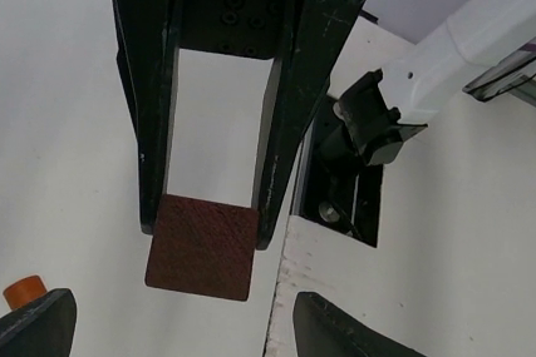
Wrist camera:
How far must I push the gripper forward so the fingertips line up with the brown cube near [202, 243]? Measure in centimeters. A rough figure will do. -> roughly 1 centimetre
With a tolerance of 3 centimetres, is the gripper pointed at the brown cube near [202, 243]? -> yes
